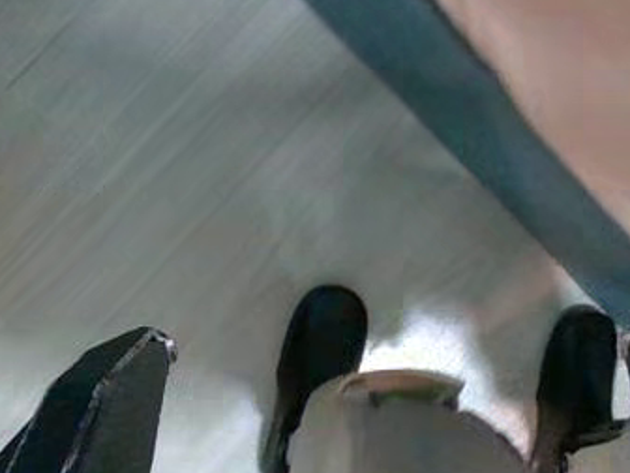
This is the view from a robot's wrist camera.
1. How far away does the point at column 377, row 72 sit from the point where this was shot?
647 mm
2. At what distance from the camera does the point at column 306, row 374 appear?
605 mm
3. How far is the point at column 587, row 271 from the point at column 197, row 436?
360 mm
